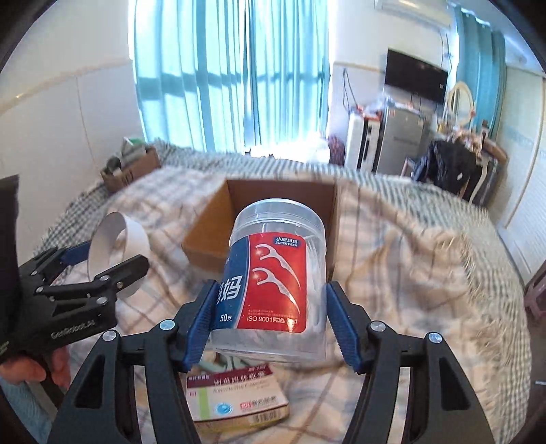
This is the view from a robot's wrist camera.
Estimate the camera's range to the tape roll. Give it in centimetres. Answer: 14.6
How far is the spot at (171, 166) to the spot at (231, 109) in centimetres? Answer: 148.4
